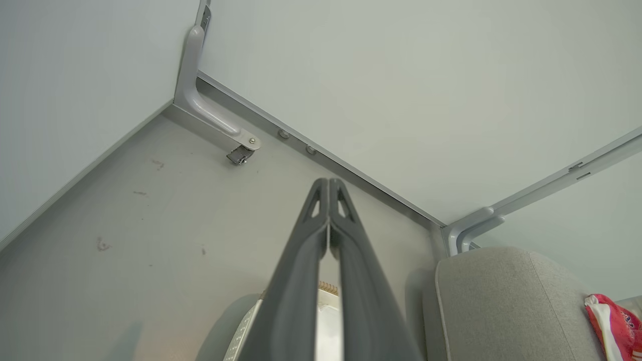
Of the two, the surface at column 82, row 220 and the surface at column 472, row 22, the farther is the surface at column 472, row 22.
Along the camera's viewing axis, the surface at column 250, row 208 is 56.3 centimeters out.
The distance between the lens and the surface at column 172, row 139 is 55.0 centimeters.
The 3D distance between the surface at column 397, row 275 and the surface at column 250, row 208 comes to 46.0 centimeters.
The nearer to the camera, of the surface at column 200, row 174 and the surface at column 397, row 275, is the surface at column 200, row 174.
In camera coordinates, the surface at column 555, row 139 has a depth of 57.8 centimeters.
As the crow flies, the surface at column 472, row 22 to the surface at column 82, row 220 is 76.4 centimeters.
